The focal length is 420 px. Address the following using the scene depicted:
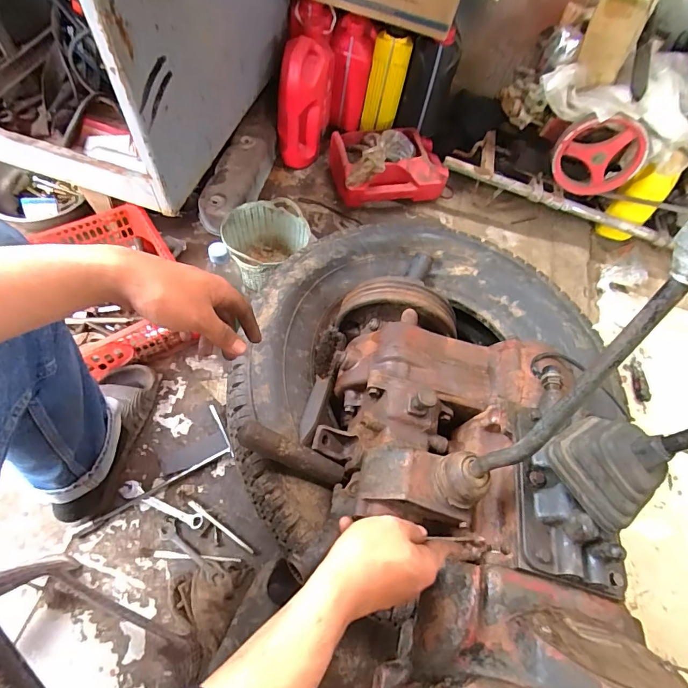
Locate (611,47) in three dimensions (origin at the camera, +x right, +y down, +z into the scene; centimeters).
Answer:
(48.8, -54.1, 76.4)

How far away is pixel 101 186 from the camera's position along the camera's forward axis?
75.9 cm

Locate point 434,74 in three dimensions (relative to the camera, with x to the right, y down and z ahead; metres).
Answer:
(0.198, -0.589, 0.917)

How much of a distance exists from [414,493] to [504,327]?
1.420ft

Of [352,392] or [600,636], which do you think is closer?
[600,636]

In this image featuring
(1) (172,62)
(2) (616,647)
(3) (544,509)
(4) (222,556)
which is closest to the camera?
(2) (616,647)

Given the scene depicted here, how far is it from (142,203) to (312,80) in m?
0.462

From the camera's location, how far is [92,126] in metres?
0.799

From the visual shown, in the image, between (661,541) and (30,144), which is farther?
(661,541)

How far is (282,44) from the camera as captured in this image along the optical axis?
36.88 inches

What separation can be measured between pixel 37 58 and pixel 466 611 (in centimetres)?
107.8

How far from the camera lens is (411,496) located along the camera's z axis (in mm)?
480

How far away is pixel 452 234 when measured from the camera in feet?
2.768

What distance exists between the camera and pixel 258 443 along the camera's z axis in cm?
56.9

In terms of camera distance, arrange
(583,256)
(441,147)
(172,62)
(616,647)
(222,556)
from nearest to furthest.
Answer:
(616,647) → (172,62) → (222,556) → (583,256) → (441,147)

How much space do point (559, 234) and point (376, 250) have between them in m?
0.538

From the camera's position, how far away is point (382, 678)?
42.3 cm

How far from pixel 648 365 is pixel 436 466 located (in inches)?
28.90

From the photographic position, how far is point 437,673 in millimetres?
402

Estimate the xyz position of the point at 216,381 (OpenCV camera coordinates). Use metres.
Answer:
(-0.254, 0.075, 0.832)

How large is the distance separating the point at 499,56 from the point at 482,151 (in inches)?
9.72

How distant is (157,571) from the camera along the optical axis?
68.2cm

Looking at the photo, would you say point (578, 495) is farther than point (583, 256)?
No
